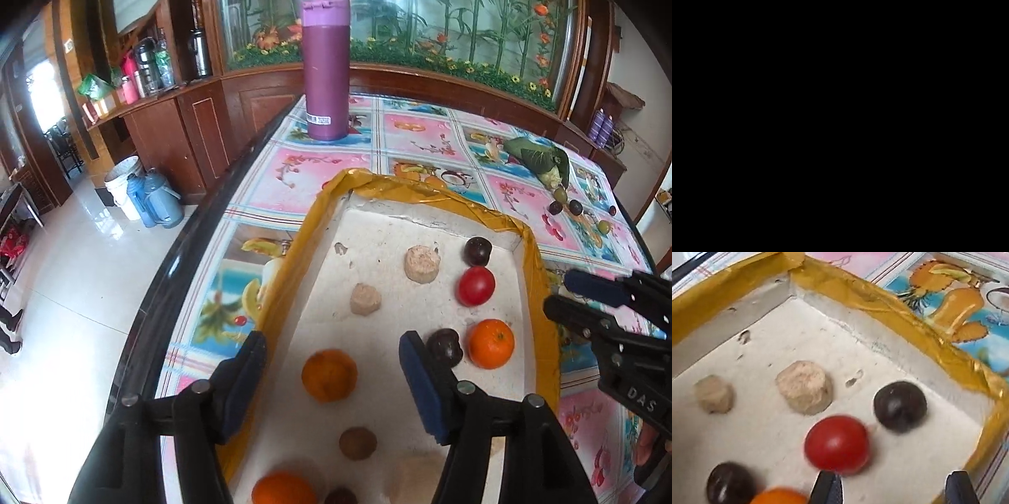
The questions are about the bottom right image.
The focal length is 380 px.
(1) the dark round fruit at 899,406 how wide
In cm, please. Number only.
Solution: 2.7
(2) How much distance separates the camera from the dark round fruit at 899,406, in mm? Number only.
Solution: 186
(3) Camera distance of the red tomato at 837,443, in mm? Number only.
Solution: 169
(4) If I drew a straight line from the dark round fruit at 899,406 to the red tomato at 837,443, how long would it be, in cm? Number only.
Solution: 3.7
